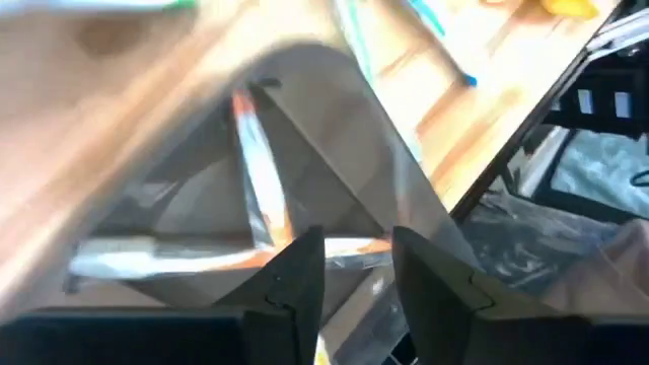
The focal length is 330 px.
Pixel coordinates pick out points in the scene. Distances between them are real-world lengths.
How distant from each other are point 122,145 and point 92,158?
1.3cm

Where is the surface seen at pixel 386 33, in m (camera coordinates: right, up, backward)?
(0.037, 0.092, -0.199)

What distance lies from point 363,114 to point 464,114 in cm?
9.9

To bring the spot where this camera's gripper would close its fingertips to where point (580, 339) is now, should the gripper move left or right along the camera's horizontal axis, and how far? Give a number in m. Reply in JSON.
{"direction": "right", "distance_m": 0.018}

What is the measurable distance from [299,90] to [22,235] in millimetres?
144

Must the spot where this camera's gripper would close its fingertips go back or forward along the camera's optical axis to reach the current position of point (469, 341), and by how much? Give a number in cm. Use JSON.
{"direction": "back", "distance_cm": 5.1}

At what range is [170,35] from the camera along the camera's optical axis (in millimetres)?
144

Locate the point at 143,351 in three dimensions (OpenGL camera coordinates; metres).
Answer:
(-0.020, -0.018, -0.036)

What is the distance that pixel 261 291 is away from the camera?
0.063m

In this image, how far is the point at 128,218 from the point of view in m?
0.159

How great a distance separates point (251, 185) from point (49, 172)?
85 millimetres

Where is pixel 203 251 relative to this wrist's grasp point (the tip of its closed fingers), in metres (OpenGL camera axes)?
(-0.073, -0.015, -0.057)

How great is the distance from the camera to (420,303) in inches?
3.14

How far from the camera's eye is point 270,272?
2.82 inches

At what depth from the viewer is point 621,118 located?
1.493 ft

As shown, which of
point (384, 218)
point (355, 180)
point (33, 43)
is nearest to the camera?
point (33, 43)

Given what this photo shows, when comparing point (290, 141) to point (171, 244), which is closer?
point (171, 244)

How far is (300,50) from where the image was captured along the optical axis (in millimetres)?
176

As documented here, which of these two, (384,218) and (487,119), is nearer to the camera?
(384,218)

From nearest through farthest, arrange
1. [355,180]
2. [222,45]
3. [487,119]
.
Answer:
[222,45] → [355,180] → [487,119]

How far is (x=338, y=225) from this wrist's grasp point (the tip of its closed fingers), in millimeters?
120

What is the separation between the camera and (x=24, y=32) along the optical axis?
121mm

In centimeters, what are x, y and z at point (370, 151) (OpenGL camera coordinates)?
(3.0, 2.3, -22.2)

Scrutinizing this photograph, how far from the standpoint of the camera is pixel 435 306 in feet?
0.235

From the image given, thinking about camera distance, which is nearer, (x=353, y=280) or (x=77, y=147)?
(x=77, y=147)

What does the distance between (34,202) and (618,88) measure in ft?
1.970
